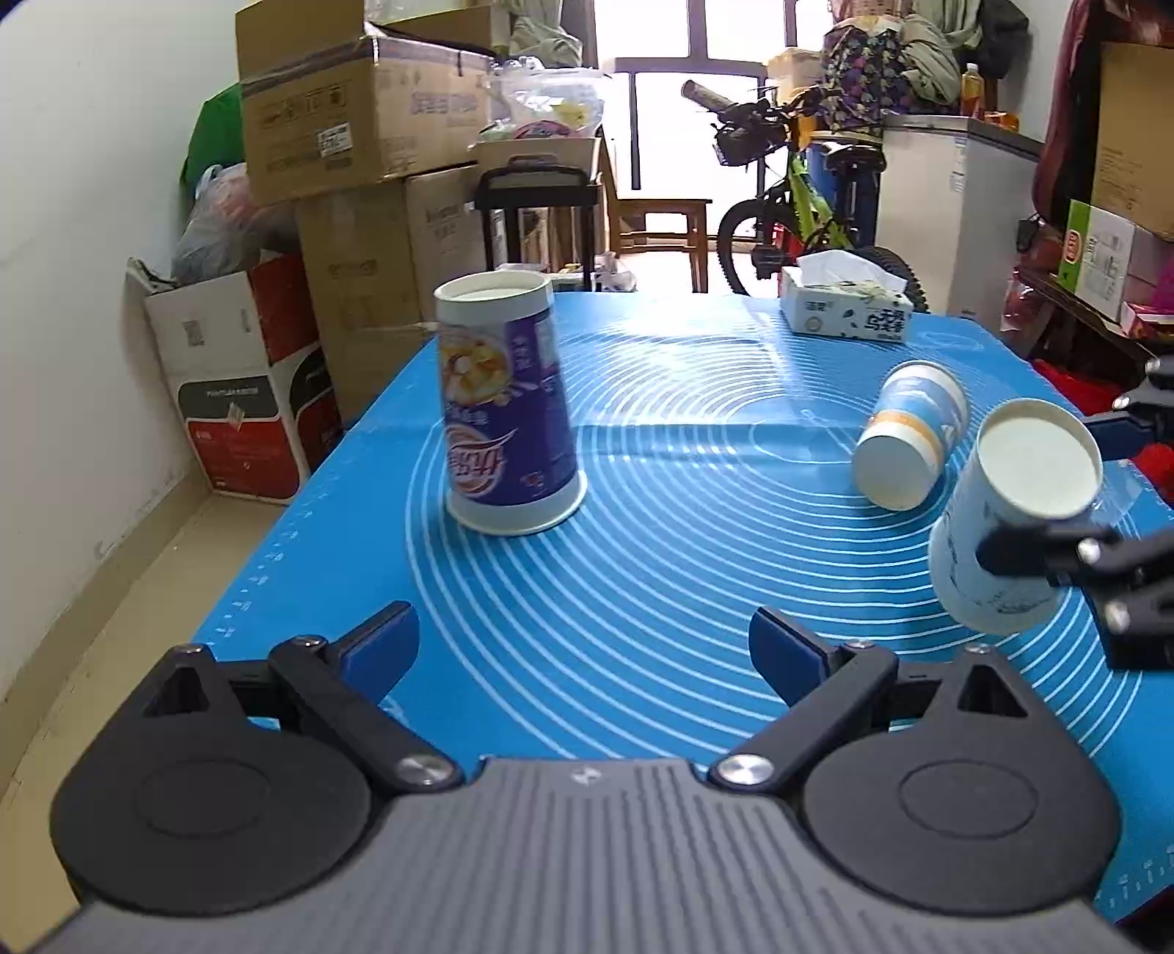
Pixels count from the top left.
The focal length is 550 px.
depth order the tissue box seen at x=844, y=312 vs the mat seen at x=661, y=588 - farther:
The tissue box.
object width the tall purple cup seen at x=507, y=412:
6.2 cm.
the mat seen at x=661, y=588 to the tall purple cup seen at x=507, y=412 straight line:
11.1 cm.
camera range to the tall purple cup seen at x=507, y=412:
25.7 cm.
